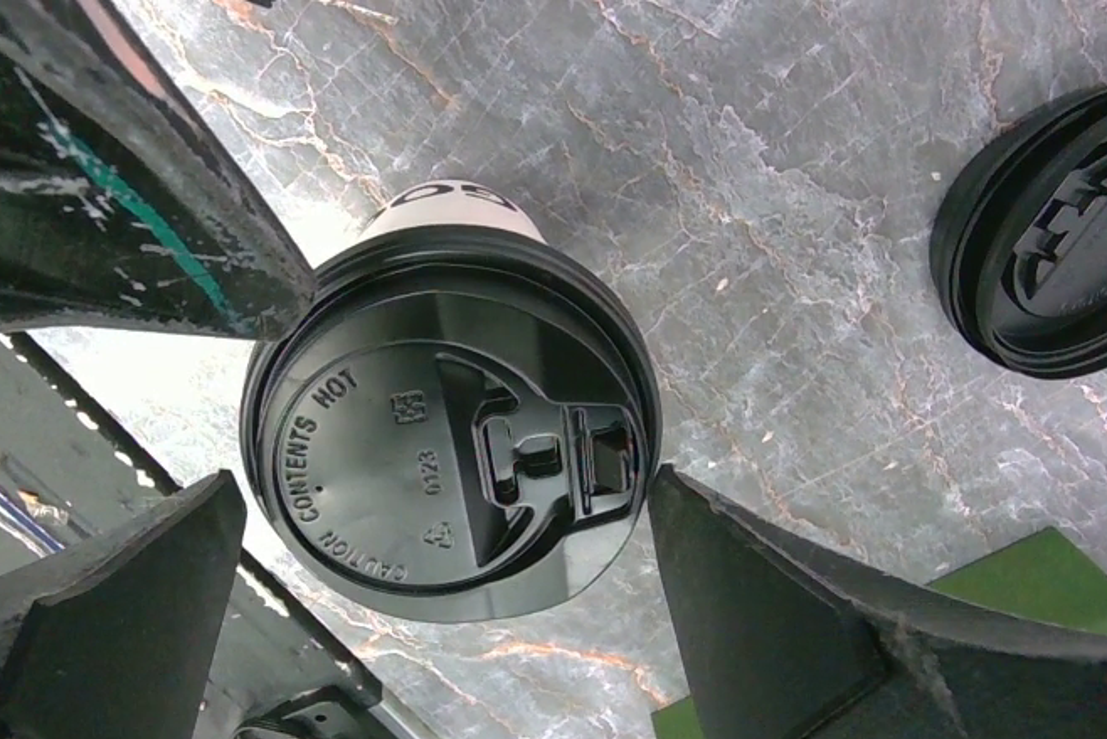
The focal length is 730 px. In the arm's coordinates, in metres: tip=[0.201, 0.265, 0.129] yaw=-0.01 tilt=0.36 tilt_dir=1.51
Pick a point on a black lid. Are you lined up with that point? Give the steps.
Black lid: pixel (453, 399)
Going straight down, the gripper lands at: (444, 488)
Gap right in the picture: about 0.002 m
Gap up in the picture: about 0.020 m
Picture right, in the arm's axes = (cos(yaw), sin(yaw)) = (cos(-0.01), sin(-0.01)) = (1.000, -0.010)
Picture up, in the arm's axes = (-sin(yaw), cos(yaw)) = (0.010, 1.000)
Move = gap right * picture right + gap up * picture up = 0.002 * (1.000, -0.010) + 0.020 * (0.010, 1.000) = (0.002, 0.020) m
New position = tip + move = (0.201, 0.265) + (0.002, 0.020) = (0.203, 0.285) m
Length of the move = sqrt(0.002^2 + 0.020^2) = 0.02010 m
Lined up (within 0.02 m)? 0.02010 >= 0.02, so no
